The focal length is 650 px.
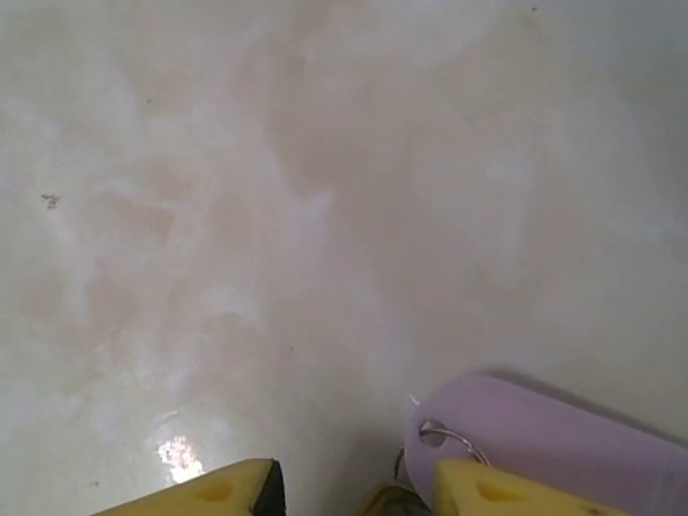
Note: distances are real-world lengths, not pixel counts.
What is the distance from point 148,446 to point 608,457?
0.076 metres

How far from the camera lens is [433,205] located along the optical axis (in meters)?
0.111

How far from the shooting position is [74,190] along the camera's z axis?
0.129 m

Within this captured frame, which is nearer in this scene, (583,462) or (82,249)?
(583,462)

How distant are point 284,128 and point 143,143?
0.029 metres

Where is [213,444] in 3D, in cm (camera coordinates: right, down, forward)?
(-2.2, 3.2, 11.1)

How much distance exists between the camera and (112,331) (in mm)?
120

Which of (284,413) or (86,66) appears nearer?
(284,413)

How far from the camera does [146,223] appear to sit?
0.406 ft

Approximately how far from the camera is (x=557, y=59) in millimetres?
112

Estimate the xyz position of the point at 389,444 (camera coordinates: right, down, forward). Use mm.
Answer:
(7, 30, 104)

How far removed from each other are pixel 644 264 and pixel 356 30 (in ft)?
0.220

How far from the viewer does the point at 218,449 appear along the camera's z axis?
0.363ft

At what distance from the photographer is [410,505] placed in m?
0.101

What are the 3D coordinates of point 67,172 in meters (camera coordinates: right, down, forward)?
(-0.056, -0.017, 0.131)

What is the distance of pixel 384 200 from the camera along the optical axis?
0.373 feet

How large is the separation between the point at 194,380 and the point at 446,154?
60 millimetres

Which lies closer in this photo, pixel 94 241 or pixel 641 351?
pixel 641 351

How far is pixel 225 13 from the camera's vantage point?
5.14 inches

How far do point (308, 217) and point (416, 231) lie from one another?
20 millimetres
